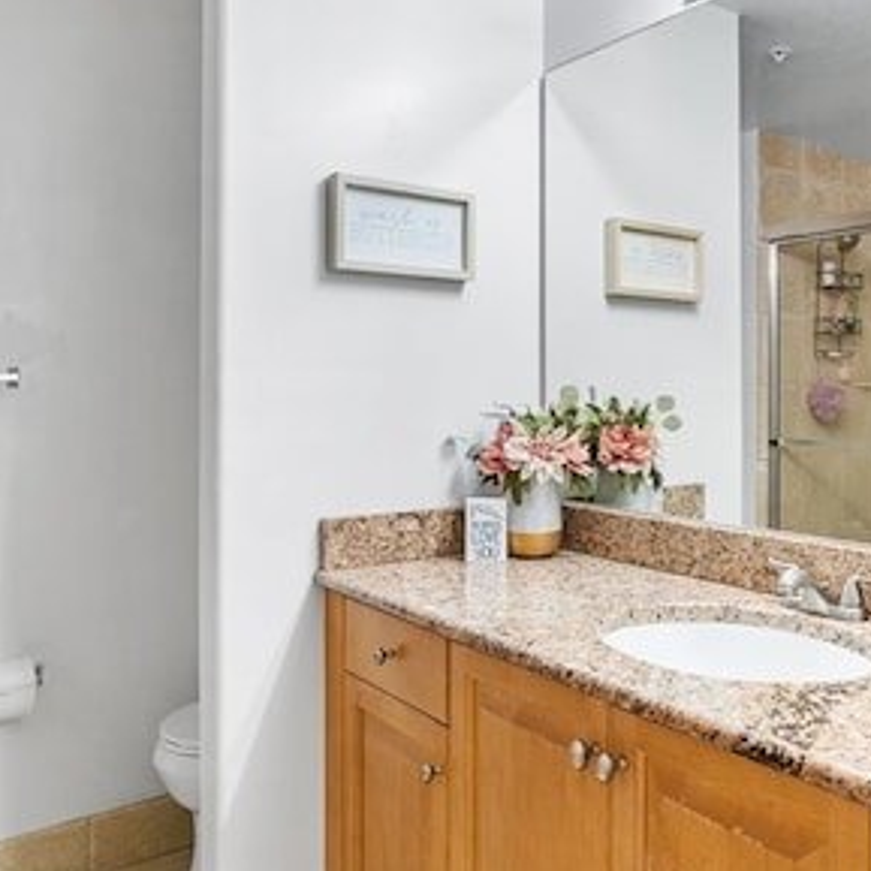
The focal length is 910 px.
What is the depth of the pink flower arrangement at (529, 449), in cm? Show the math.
Endpoints: (465, 455), (591, 455)
Actual span ≈ 27.8 cm
Span in the image = 591 - 465 = 126 px
Distance = focal length · actual span / span in the image = 910 · 27.8 / 126 = 200.8 cm
